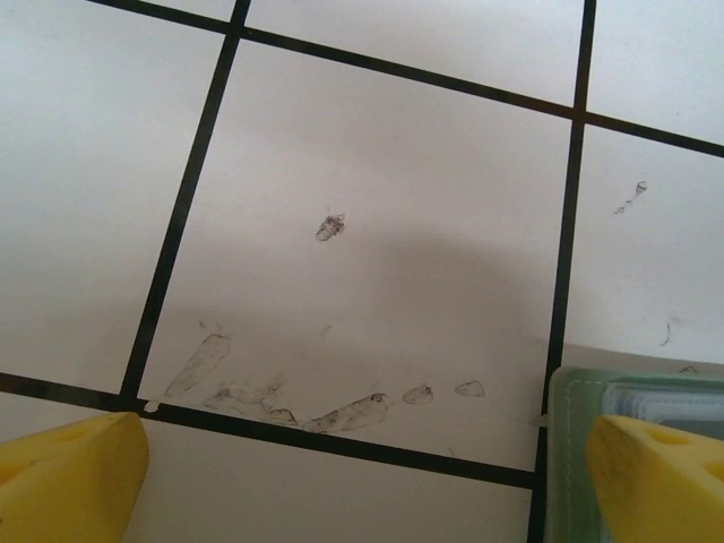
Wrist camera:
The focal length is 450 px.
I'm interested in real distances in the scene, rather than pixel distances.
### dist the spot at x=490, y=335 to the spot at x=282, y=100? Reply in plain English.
82 millimeters or so.

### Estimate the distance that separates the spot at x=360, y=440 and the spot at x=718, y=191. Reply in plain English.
It comes to 123 millimeters.

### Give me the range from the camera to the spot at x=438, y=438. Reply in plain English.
Approximately 107 millimeters.

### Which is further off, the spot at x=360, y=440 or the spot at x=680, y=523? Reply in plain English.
That would be the spot at x=360, y=440.

